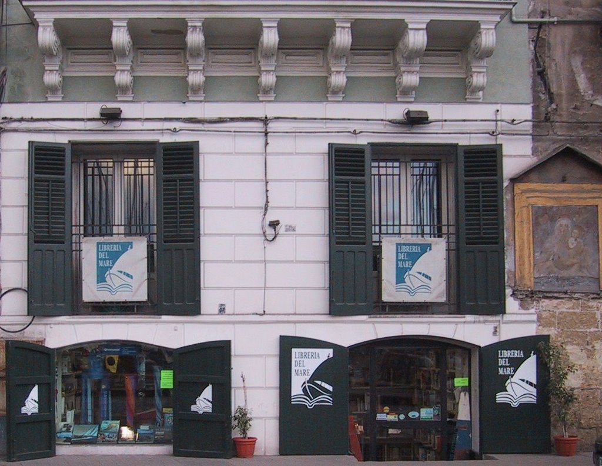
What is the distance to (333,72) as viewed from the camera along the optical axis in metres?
12.4

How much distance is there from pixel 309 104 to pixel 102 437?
5998mm

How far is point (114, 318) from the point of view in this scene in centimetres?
1220

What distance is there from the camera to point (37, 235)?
1209 cm

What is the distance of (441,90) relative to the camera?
1273 cm

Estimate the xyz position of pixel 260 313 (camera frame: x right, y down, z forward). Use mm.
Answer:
(-607, 1218, 12289)

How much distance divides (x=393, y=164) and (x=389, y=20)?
2.23 m

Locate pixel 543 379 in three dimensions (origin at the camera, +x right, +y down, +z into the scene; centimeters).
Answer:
(370, 224, 1244)

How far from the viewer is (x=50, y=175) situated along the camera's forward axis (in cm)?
1217

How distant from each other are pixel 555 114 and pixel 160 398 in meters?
7.57

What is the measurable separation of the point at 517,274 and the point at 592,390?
2.10m

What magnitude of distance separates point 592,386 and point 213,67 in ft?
24.9

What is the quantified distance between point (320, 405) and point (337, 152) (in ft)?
12.5

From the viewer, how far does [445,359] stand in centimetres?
1284

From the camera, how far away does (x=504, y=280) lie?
12438 millimetres

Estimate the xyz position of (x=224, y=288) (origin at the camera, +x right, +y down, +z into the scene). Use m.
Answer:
(-1.16, 0.84, 12.30)

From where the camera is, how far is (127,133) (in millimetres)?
12406

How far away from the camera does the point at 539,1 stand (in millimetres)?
12969
